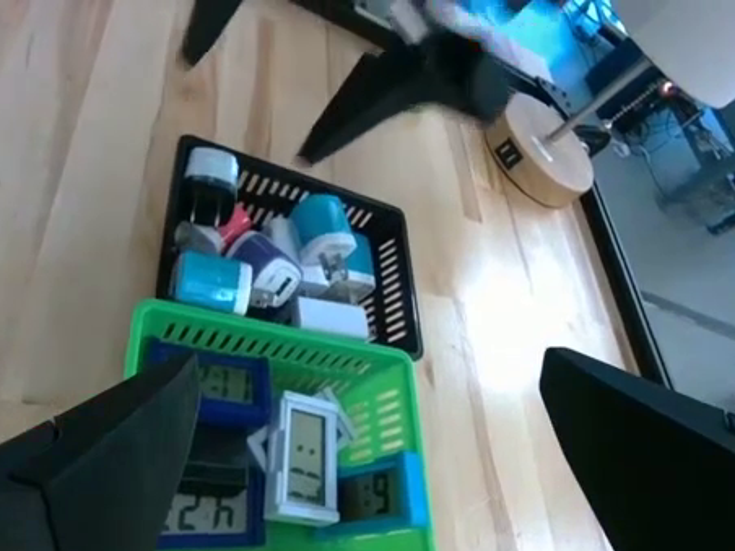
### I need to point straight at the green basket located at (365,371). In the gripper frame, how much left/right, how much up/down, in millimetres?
It's 6 mm right and 94 mm down.

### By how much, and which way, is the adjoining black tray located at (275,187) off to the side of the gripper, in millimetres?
Maybe 49 mm left.

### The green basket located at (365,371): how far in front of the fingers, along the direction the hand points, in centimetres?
Around 17.1 cm to go.

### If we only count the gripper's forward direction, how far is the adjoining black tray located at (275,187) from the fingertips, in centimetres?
24.0 cm along the approach axis.

